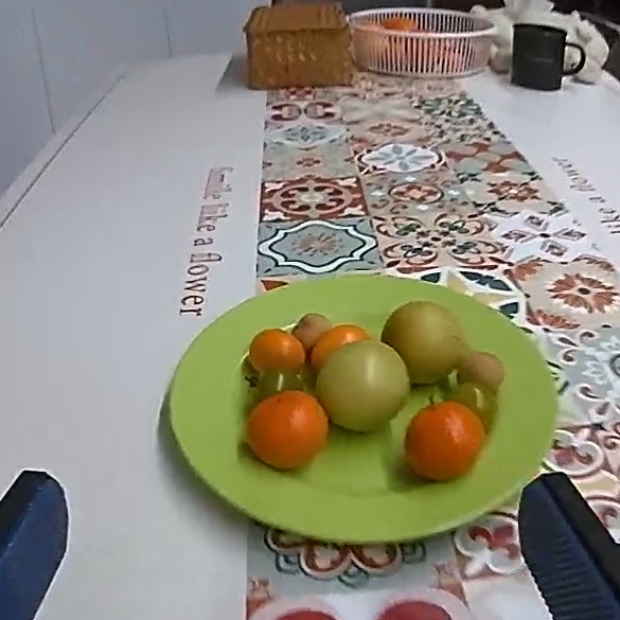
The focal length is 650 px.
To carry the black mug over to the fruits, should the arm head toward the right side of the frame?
No.
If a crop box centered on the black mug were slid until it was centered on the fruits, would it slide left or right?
Left.
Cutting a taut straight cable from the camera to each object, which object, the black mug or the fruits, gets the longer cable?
The black mug.
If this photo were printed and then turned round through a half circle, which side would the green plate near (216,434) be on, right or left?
Right.
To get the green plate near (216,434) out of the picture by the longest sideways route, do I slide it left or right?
Right.
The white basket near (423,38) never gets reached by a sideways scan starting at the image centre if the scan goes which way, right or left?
Left.
